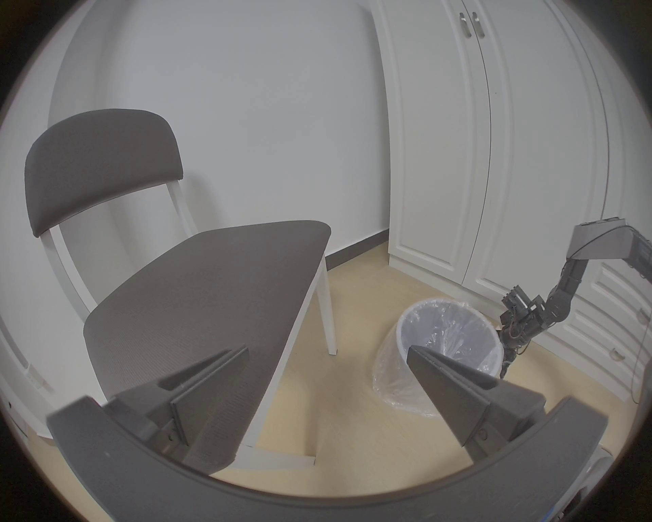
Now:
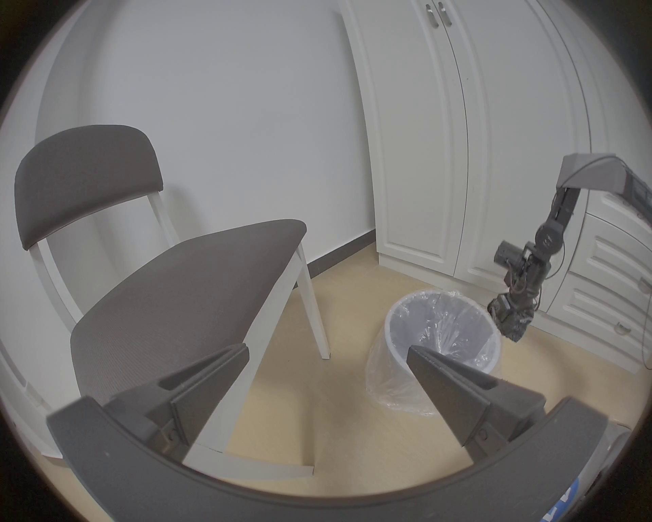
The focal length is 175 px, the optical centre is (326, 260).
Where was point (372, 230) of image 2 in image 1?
[384, 231]
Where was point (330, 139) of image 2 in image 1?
[351, 137]
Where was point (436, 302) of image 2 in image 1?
[445, 310]
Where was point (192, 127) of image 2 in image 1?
[214, 116]
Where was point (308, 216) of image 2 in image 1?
[324, 213]
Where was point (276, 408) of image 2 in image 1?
[282, 399]
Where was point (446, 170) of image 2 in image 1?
[465, 181]
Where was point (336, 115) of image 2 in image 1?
[358, 113]
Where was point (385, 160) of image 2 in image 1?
[406, 163]
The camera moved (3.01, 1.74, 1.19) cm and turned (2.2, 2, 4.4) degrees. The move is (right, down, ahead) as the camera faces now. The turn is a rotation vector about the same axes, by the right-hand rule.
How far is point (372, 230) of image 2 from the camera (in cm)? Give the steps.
Match in image 1: (384, 231)
Lens distortion: small
With the camera's turn undone = (384, 231) rotated by (-2.2, -2, -4.4) degrees = (375, 234)
Parallax in y = 234 − 230 = 4 px, too small to triangulate
Estimated depth ≈ 115.9 cm
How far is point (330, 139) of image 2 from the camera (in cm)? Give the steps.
Match in image 1: (351, 137)
Lens distortion: too large to triangulate
Estimated depth ≈ 75.5 cm
